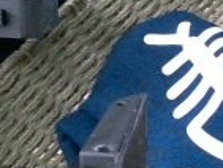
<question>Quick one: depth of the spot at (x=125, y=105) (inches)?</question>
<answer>3.9 in.</answer>
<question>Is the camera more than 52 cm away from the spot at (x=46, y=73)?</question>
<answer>Nope.</answer>
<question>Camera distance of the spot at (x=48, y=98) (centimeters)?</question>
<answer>I'd say 31.1 cm.</answer>
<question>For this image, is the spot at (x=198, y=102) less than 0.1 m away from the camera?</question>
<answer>Nope.</answer>
